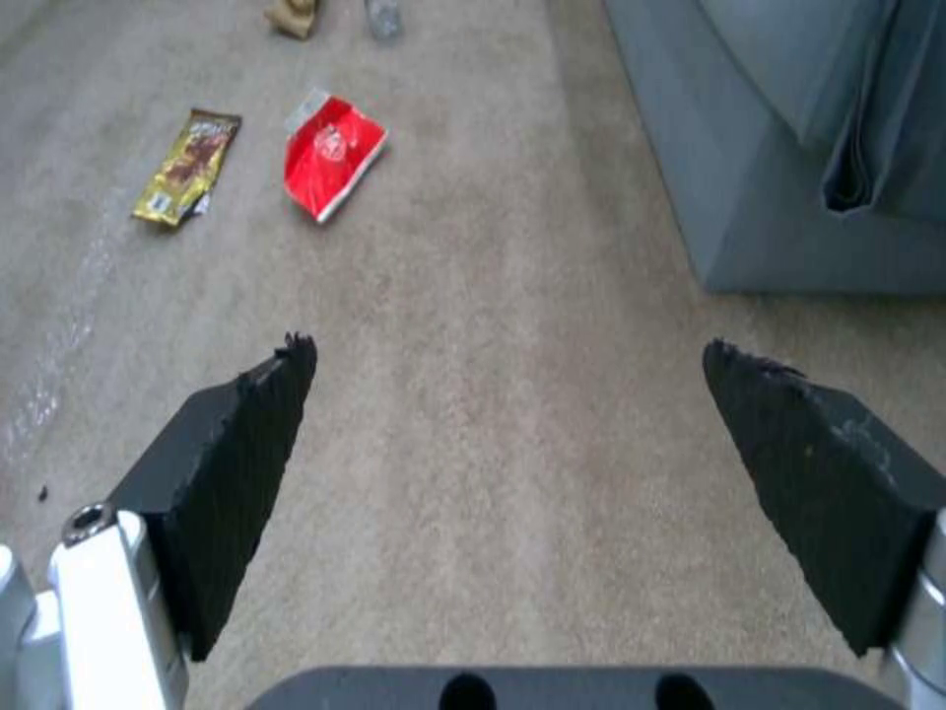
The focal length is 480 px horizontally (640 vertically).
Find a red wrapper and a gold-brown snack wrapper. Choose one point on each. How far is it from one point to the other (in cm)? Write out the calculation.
Red wrapper: at (336, 141), depth ≈ 62.3 cm
Gold-brown snack wrapper: at (188, 171), depth ≈ 63.8 cm
Difference in the image plane ≈ 20.5 cm
Depth difference = 63.8 - 62.3 = 1.5 cm
Distance = √(difference in the image plane² + depth difference²) = √(20.5² + 1.5²) = 20.6 cm
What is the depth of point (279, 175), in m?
0.653
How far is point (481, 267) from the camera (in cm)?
56.3
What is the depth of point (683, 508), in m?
0.417
